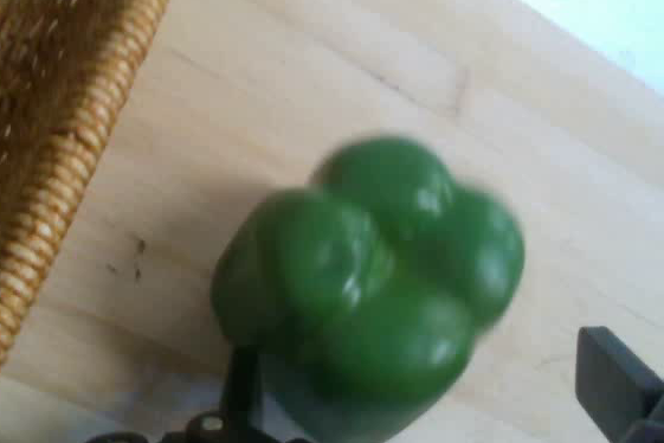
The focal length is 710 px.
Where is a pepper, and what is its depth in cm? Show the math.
Location: (365, 278)
Opposite edges: (278, 192), (459, 373)
Size in the image = sqrt((459 - 278)^2 + (373 - 192)^2) = 256 px
Real size: about 5.9 cm
Depth = focal length * real size / size in the image = 710 * 5.9 / 256 = 16.4 cm
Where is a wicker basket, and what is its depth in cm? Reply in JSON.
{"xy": [20, 75], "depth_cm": 19.3}
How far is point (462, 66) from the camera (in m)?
0.278
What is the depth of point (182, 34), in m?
0.234
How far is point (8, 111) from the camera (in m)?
0.189
